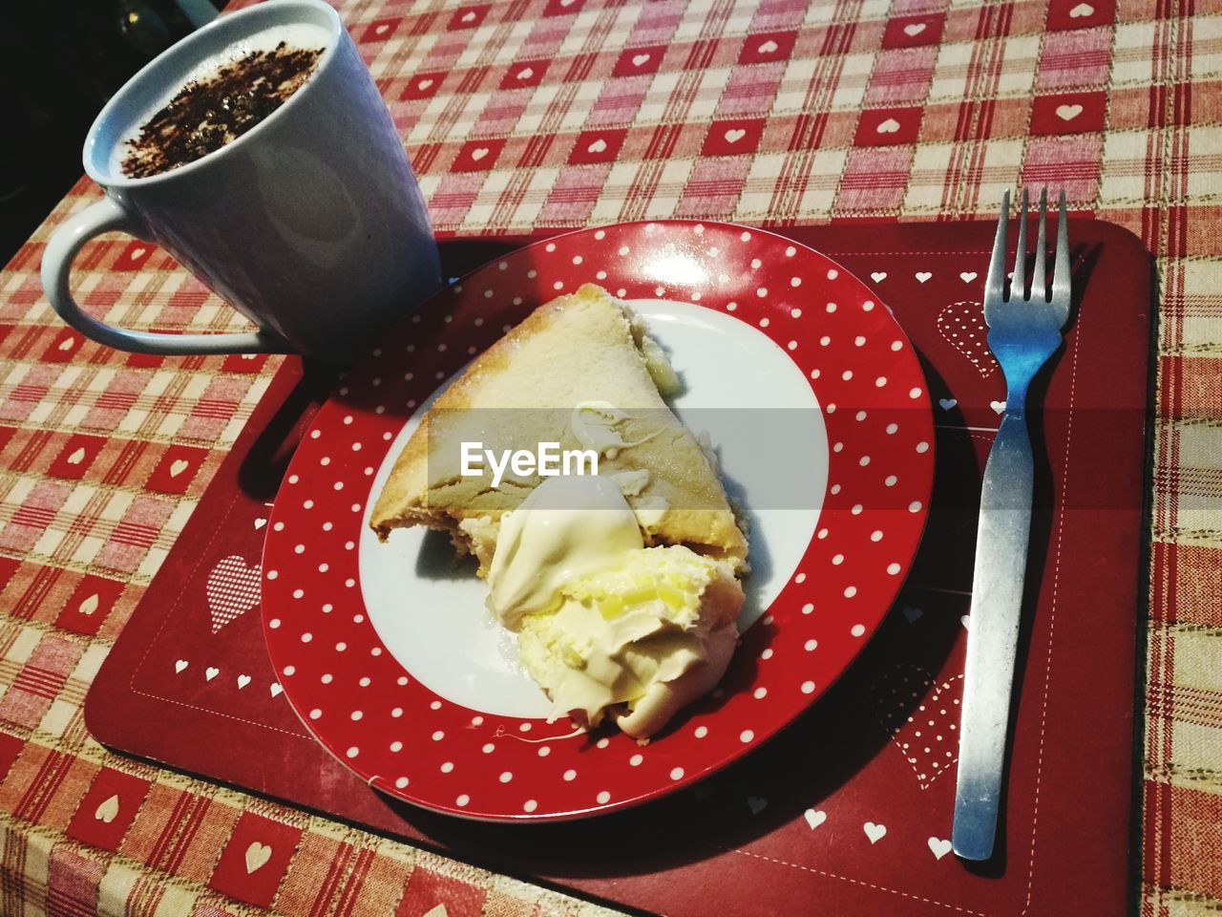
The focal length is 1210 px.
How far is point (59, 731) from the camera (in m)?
0.386
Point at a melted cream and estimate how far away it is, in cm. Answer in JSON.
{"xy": [609, 607], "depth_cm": 30.8}
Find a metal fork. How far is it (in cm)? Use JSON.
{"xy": [1004, 521], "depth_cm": 31.8}
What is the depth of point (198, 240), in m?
0.367
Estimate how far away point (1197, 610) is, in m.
0.309
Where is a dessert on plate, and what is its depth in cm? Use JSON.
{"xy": [583, 533], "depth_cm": 32.1}
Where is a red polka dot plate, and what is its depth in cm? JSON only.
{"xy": [429, 612], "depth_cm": 35.1}
